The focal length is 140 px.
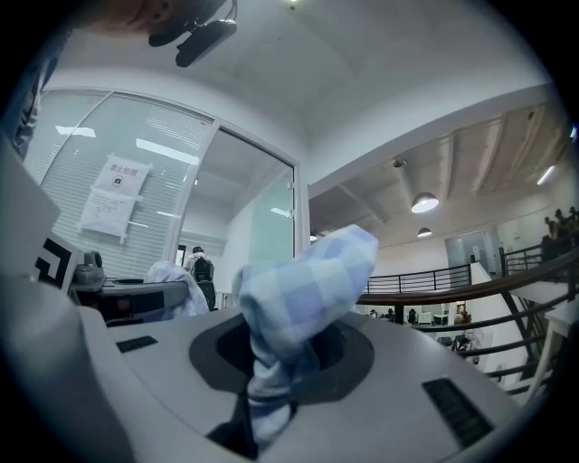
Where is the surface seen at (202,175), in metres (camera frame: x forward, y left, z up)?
(2.735, 2.007, 1.314)

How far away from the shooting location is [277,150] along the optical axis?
128.3 cm

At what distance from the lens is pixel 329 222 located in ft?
17.690

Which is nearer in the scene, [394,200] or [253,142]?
[253,142]

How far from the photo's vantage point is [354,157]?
3.562 feet

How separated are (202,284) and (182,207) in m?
1.547

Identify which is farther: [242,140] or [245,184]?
[245,184]

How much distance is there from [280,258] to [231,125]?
1.318 m

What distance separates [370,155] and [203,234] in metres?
3.635

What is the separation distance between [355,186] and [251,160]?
285.3cm

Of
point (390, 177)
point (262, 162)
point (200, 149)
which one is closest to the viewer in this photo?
point (200, 149)

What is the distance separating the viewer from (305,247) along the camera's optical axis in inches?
47.40

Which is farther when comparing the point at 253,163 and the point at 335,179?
the point at 253,163

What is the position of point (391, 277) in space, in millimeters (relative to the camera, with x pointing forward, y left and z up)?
(4862, -4350, -1902)

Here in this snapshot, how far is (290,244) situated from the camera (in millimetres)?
1219

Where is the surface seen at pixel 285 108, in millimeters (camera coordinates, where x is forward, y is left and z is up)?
(1649, 50, 1885)

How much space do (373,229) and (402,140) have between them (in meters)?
5.810

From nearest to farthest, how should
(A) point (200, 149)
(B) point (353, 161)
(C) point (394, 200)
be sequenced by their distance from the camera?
(A) point (200, 149) → (B) point (353, 161) → (C) point (394, 200)

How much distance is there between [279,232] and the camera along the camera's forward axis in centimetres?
139.2

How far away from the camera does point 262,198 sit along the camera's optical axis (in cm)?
185.6

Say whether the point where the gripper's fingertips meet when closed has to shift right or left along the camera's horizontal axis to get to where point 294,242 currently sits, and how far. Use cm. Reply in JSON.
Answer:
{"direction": "right", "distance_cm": 5.7}

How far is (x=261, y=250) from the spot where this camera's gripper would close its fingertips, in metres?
1.521

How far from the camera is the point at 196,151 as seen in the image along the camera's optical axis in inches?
30.69

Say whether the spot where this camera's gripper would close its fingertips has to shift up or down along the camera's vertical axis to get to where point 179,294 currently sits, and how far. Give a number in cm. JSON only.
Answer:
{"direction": "down", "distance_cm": 2.4}

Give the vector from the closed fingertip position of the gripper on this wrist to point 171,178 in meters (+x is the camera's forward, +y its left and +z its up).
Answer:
(0.551, 0.716, 0.385)

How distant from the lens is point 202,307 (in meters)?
0.159

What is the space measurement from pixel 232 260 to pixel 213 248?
39.30 inches
